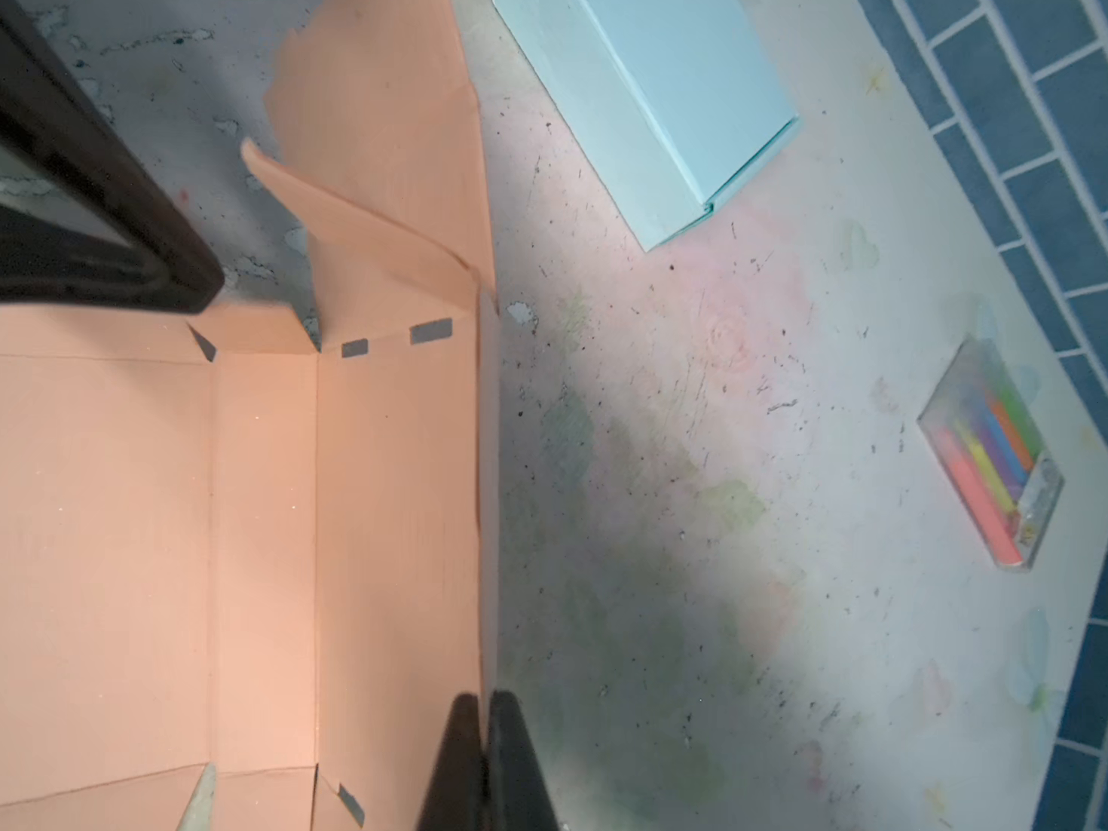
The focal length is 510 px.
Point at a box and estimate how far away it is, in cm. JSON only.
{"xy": [635, 32], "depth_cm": 24.8}
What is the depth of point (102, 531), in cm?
17.7
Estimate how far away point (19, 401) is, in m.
0.169
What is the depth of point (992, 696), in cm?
38.8
